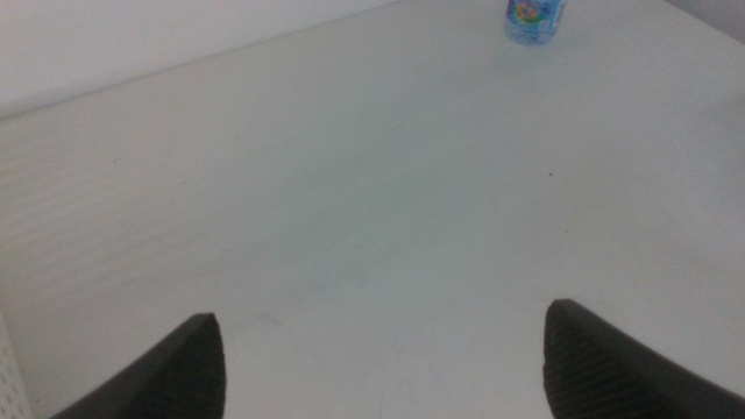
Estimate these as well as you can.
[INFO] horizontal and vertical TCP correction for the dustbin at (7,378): Left by 0.256 m, down by 0.167 m.
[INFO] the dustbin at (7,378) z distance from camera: 0.363 m.
